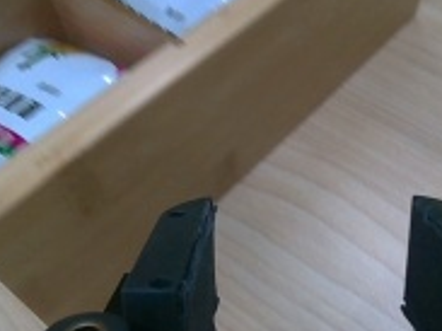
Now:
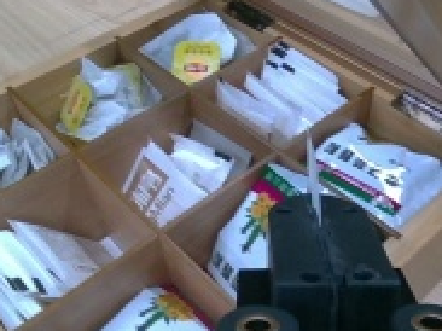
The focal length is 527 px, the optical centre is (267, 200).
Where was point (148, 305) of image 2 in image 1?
[33, 48]
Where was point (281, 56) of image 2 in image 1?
out of view
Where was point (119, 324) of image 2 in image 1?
out of view
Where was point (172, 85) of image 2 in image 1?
out of view
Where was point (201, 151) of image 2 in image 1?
out of view
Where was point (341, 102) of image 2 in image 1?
out of view
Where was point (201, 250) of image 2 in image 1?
out of view
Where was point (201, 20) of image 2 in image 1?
out of view
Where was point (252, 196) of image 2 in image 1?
out of view
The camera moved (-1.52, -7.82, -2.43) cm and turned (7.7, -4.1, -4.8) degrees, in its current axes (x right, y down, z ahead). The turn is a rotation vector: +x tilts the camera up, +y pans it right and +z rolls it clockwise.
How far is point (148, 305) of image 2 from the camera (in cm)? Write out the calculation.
Match in image 1: (33, 48)
Lens distortion: small
With the camera's turn undone = (33, 48) rotated by (-7.7, 4.1, 4.8) degrees = (93, 109)
Disparity in y = 109 - 305 = -196 px
Pixels from centre = 109 - 200 = -91 px
Depth = (focal length * move down - pixels from centre * move ahead) / disparity = (527 * (-7.82) - (-91) * (-2.43)) / (-196) = (-4121.14 - 221.13) / (-196) = -4342.27 / (-196) = 22.2 cm
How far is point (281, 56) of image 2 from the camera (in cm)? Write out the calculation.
Match in image 1: out of view, so can't triangulate
Depth ≈ 29.8 cm
